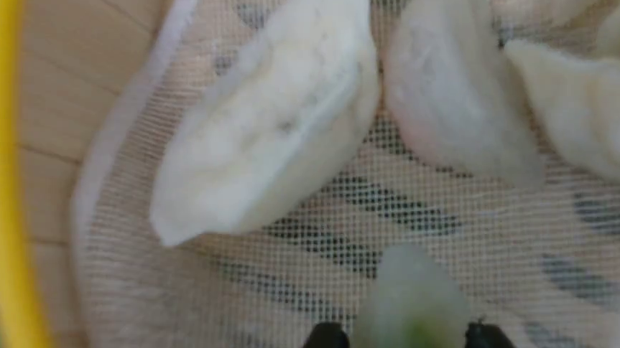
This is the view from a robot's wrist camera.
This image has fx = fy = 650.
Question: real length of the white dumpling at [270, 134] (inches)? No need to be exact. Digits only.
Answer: 2

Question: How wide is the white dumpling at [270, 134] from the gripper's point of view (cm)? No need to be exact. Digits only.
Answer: 3

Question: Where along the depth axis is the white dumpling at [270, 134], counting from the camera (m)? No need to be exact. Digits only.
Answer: 0.13

